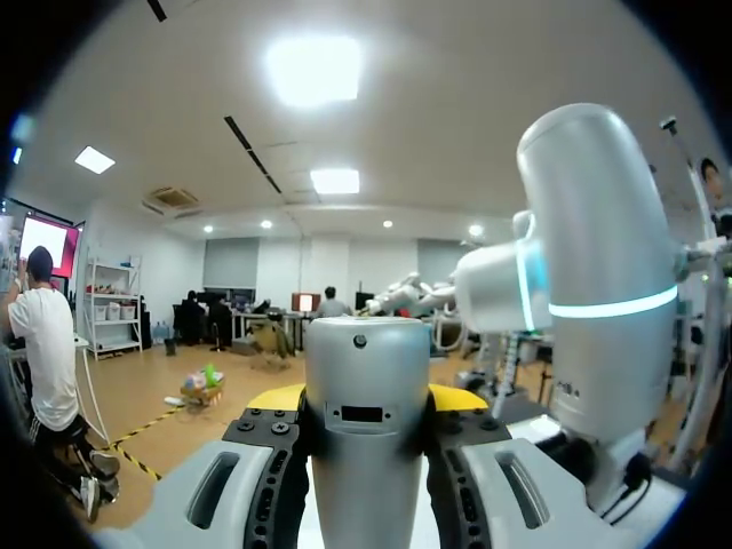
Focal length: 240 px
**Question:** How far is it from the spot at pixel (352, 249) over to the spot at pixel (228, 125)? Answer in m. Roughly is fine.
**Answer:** Approximately 3.5 metres

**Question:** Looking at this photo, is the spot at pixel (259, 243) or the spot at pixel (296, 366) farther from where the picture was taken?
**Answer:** The spot at pixel (259, 243)

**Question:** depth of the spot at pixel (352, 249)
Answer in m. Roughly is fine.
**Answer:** Approximately 4.8 metres

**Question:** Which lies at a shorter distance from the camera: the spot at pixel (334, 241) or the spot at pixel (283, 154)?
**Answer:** The spot at pixel (283, 154)

